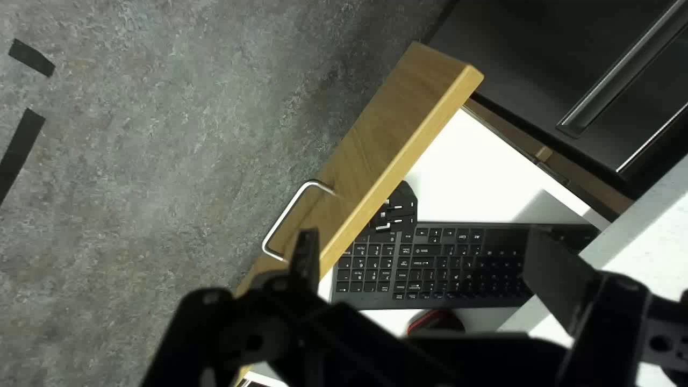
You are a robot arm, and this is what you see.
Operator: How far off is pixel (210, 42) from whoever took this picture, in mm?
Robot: 1034 mm
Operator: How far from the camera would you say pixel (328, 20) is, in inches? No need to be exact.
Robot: 41 in
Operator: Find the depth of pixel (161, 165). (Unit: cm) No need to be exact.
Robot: 117 cm
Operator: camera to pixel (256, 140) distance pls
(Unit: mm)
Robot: 1172 mm
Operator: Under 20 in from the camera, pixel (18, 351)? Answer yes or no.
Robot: no
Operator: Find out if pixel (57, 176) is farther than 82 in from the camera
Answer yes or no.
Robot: no
